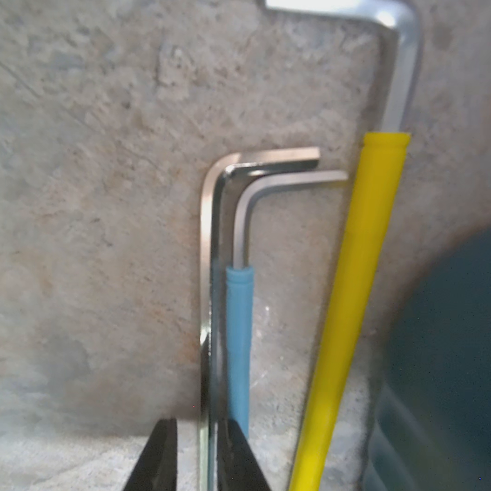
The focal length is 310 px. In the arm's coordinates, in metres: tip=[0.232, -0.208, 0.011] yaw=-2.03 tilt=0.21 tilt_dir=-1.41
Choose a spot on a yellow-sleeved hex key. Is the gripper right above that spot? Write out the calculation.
Yellow-sleeved hex key: at (354, 299)
Spot straight below the gripper: (203, 419)
Offset right in the picture ≈ 0.039 m
Offset up in the picture ≈ 0.039 m
Picture right, in the arm's axes = (cos(yaw), sin(yaw)) = (cos(-2.03), sin(-2.03)) = (-0.443, -0.896)
Picture up, in the arm's axes = (-sin(yaw), cos(yaw)) = (0.896, -0.443)
Move = offset right * picture right + offset up * picture up = 0.039 * (-0.443, -0.896) + 0.039 * (0.896, -0.443) = (0.018, -0.052) m
Goal = tip + move = (0.232, -0.208) + (0.018, -0.052) = (0.250, -0.260) m
Length of the move = sqrt(0.018^2 + (-0.052)^2) = 0.055 m
Lined up (within 0.02 m)? 0.055 >= 0.02, so no
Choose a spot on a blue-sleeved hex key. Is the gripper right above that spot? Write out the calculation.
Blue-sleeved hex key: at (238, 337)
Spot straight below the gripper: (203, 419)
Offset right in the picture ≈ 0.009 m
Offset up in the picture ≈ 0.029 m
Picture right, in the arm's axes = (cos(yaw), sin(yaw)) = (cos(-2.03), sin(-2.03)) = (-0.443, -0.896)
Picture up, in the arm's axes = (-sin(yaw), cos(yaw)) = (0.896, -0.443)
Move = offset right * picture right + offset up * picture up = 0.009 * (-0.443, -0.896) + 0.029 * (0.896, -0.443) = (0.022, -0.021) m
Goal = tip + move = (0.232, -0.208) + (0.022, -0.021) = (0.254, -0.229) m
Length of the move = sqrt(0.022^2 + (-0.021)^2) = 0.030 m
Lined up (within 0.02 m)? 0.030 >= 0.02, so no
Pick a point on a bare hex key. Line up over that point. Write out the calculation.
Bare hex key: at (205, 299)
Spot straight below the gripper: (203, 419)
Offset right in the picture ≈ 0.001 m
Offset up in the picture ≈ 0.039 m
Picture right, in the arm's axes = (cos(yaw), sin(yaw)) = (cos(-2.03), sin(-2.03)) = (-0.443, -0.896)
Picture up, in the arm's axes = (-sin(yaw), cos(yaw)) = (0.896, -0.443)
Move = offset right * picture right + offset up * picture up = 0.001 * (-0.443, -0.896) + 0.039 * (0.896, -0.443) = (0.035, -0.018) m
Goal = tip + move = (0.232, -0.208) + (0.035, -0.018) = (0.267, -0.226) m
Length of the move = sqrt(0.035^2 + (-0.018)^2) = 0.039 m
Lined up before the move (within 0.02 m)? 0.039 >= 0.02, so no
